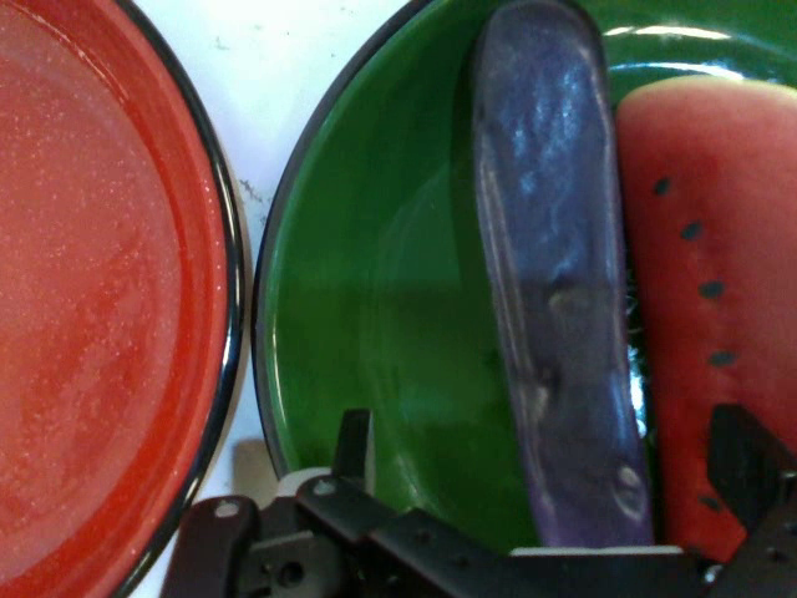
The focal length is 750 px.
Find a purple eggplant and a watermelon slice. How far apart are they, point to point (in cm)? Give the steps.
Purple eggplant: pixel (554, 285), depth ≈ 19.2 cm
Watermelon slice: pixel (710, 285), depth ≈ 19.6 cm
Offset in the image plane ≈ 4.1 cm
Depth offset = 19.6 - 19.2 = 0.4 cm
Distance = sqrt(offset in the image plane^2 + depth offset^2) = sqrt(4.1^2 + 0.4^2) = 4.1 cm
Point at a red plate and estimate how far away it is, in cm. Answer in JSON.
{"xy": [100, 285], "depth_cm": 24.1}
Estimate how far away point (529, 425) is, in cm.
19.3
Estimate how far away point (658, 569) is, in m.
0.103
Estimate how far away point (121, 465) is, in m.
0.234
